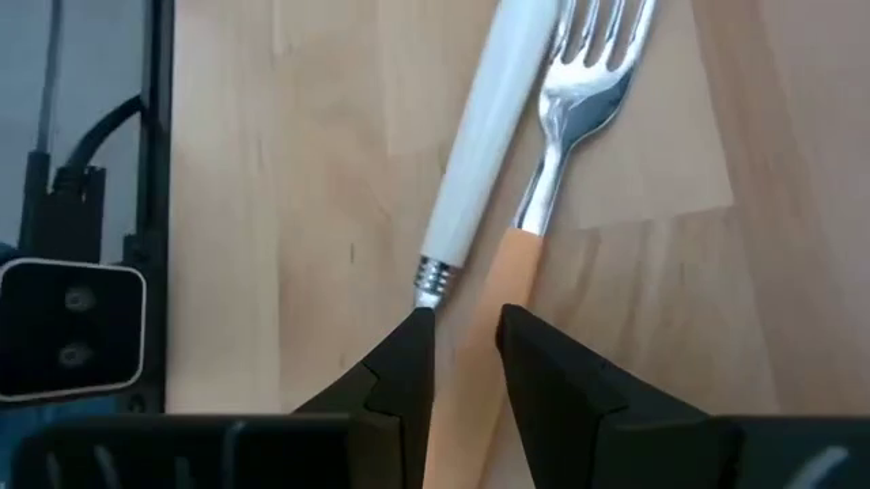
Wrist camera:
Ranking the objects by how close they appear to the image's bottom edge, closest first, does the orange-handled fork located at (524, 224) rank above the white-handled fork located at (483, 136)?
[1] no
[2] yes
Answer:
2
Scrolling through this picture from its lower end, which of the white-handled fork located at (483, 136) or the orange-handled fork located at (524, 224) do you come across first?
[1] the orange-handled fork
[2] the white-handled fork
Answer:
1
